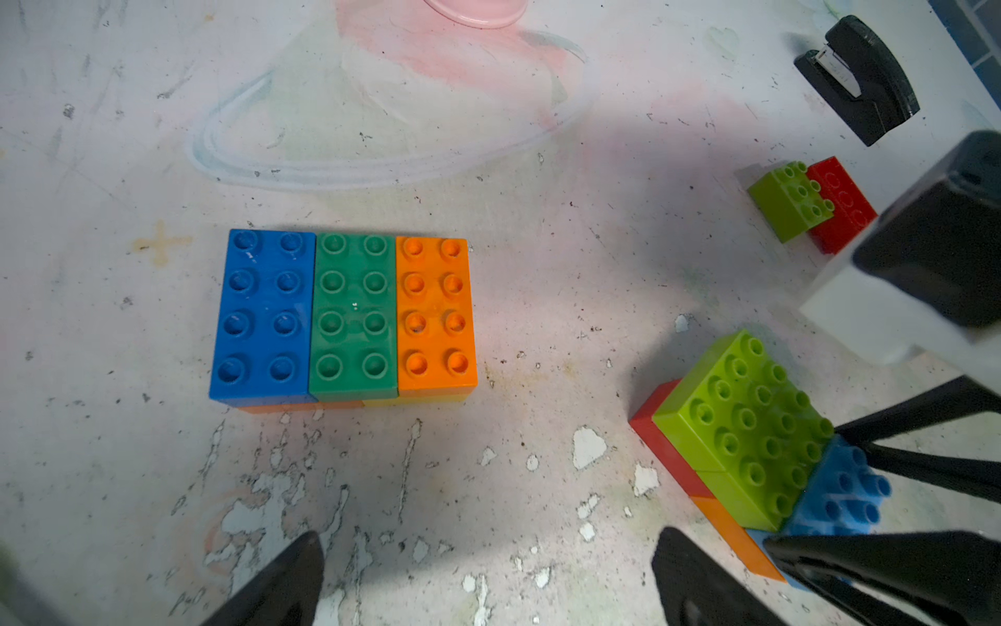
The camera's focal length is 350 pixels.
So which is further, the orange base brick near (736, 537) or the orange top brick near (436, 314)? Tell me briefly.
The orange base brick is farther.
Depth comparison between the black stapler near (861, 76) and the loose lime brick near (788, 203): which is farther? Tell me briefly.
Farther: the black stapler
What's the distance from my viewpoint to the loose red brick near (842, 206)? Tell me briefly.
That's 254mm.
How much is the distance from the orange top brick near (436, 314) to the light blue brick near (839, 488)? Tell me briefly.
I get 187mm.
